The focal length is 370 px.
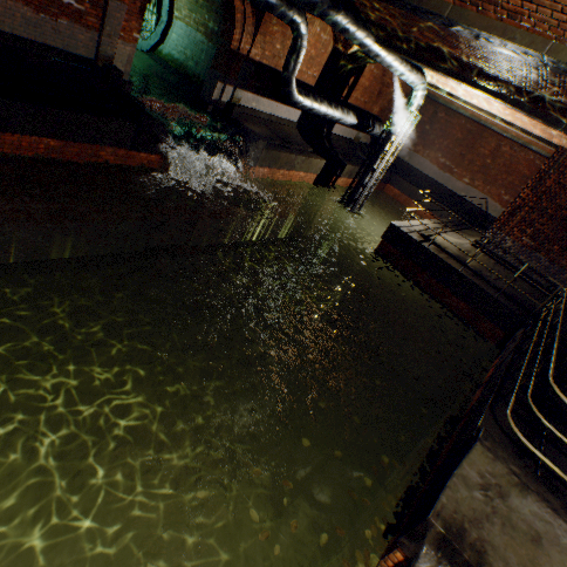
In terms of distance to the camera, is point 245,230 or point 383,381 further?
point 245,230

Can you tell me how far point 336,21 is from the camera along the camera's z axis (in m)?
8.72

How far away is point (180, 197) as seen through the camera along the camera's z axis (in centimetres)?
1229

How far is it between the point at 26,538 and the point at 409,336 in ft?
37.8

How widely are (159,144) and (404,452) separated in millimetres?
10970

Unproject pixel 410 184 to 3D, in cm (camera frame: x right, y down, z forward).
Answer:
(751, -595, 2227)

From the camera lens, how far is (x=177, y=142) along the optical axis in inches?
408

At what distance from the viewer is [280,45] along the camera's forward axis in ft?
43.9

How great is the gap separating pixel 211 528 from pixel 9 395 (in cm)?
516

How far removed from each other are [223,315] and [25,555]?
8037 mm

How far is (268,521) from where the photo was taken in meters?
8.33

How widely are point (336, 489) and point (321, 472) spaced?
1.68ft

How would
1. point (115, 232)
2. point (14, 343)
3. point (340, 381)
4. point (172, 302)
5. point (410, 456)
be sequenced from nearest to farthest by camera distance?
point (14, 343) → point (410, 456) → point (115, 232) → point (172, 302) → point (340, 381)

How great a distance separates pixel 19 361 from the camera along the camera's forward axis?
8.64m

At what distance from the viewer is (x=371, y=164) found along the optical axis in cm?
1544

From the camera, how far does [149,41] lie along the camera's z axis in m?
15.2

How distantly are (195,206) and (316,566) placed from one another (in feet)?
34.6

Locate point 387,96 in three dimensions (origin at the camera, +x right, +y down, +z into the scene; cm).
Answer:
(556, -1014, 1989)

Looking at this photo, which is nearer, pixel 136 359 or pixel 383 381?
pixel 136 359

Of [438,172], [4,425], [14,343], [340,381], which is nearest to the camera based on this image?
[4,425]

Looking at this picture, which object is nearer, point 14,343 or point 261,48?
point 14,343

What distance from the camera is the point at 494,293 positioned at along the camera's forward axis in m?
11.9

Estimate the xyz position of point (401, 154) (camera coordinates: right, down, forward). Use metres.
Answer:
(7.71, -8.60, 24.53)
